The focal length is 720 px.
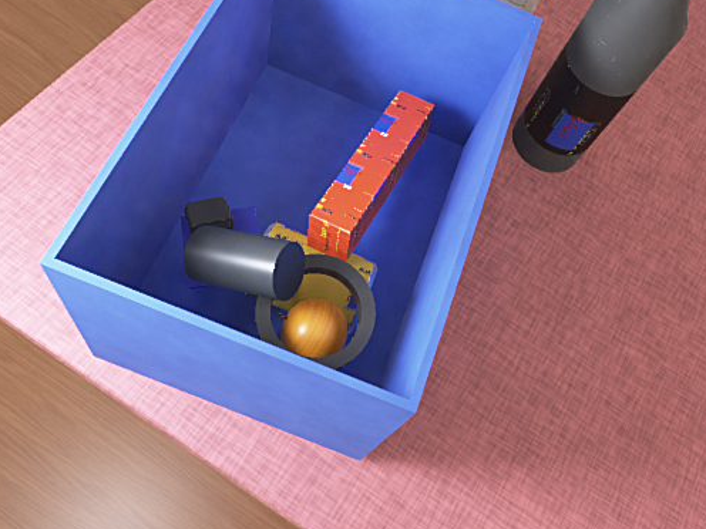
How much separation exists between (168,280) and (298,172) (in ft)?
0.585

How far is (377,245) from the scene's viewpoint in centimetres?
75.7

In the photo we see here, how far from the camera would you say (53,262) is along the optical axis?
474 millimetres

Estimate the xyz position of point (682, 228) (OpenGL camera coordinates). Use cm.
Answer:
(39.6, 4.3, -83.4)

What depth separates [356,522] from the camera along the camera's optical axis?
652 mm

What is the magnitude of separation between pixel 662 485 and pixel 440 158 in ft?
1.361

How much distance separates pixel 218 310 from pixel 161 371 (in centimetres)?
9.3

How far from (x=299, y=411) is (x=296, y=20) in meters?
0.405

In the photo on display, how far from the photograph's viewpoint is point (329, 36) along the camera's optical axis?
744mm

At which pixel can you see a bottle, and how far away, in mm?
(609, 56), 649 mm

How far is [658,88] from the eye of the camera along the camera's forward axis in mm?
915

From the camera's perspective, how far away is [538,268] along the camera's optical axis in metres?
0.781

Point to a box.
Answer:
[369,177]

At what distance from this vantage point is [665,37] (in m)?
0.618

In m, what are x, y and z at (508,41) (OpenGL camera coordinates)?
(0.148, 0.211, -0.660)

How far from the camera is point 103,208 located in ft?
1.707

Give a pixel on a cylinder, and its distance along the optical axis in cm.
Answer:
[245,262], 56.1 cm
